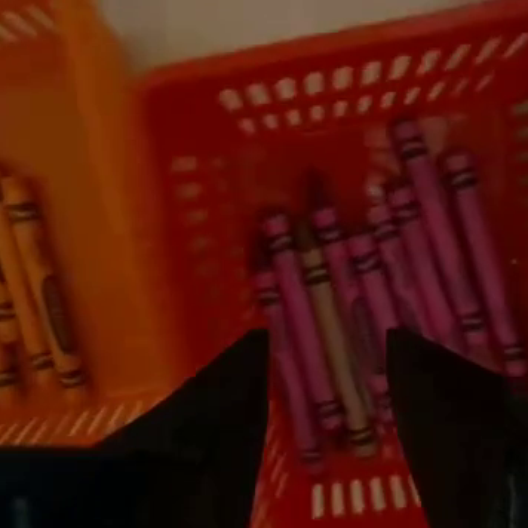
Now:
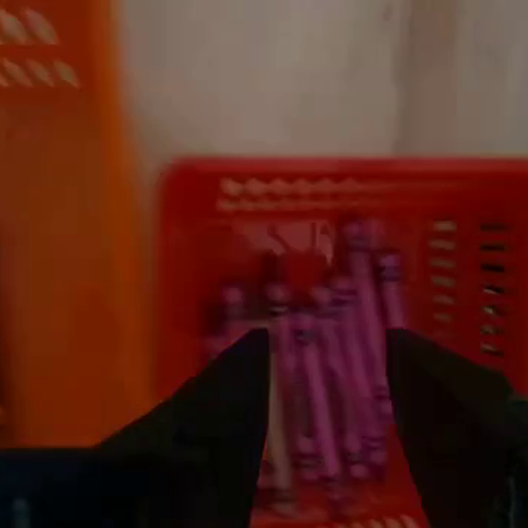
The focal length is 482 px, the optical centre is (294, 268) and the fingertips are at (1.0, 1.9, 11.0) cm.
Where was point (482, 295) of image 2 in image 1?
out of view
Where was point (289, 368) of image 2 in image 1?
[349, 299]
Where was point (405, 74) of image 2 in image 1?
out of view
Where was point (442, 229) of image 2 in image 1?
[525, 111]
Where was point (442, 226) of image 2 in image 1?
[525, 107]
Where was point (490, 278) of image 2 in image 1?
out of view
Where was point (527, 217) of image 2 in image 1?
out of view
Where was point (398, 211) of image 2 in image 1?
[463, 96]
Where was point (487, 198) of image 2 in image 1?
out of view
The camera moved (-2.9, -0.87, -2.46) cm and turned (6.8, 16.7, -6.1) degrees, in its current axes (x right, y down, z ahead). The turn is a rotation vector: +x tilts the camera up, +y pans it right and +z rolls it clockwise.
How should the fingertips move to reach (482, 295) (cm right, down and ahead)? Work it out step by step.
Same point in image 1: out of view, so can't triangulate
Depth ≈ 17.2 cm
Right of the camera = (x - centre x) · depth / focal length = (482 - 294) · 17.2 / 482 = 6.7 cm
Down from the camera = (y - centre y) · depth / focal length = (295 - 268) · 17.2 / 482 = 1.0 cm
Offset = (right, down, depth) - fingertips = (6.7, 1.0, 17.2) - (1.0, 1.9, 11.0) = (5.7, -0.9, 6.2) cm
If I closed now, would that point be between the fingertips? no
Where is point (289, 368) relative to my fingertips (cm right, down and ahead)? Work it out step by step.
Same point in image 1: (349, 299)
Lens distortion: small
Corrected for the turn = (349, 299) rotated by (-6.8, -16.7, 6.1) degrees = (200, 356)
Disparity in x = 200 - 289 = -89 px
Pixels from centre = 200 - 294 = -94 px
Depth = (focal length · move right - pixels from centre · move ahead) / disparity = (482 · (-2.9) - (-94) · (-2.46)) / (-89) = (-1397.8 - 231.24) / (-89) = -1629.04 / (-89) = 18.3 cm
Right of the camera = (x - centre x) · depth / focal length = (289 - 294) · 18.3 / 482 = -0.2 cm
Down from the camera = (y - centre y) · depth / focal length = (368 - 268) · 18.3 / 482 = 3.8 cm
Offset = (right, down, depth) - fingertips = (-0.2, 3.8, 18.3) - (1.0, 1.9, 11.0) = (-1.2, 1.9, 7.3) cm
If I closed now, would that point be between the fingertips? no
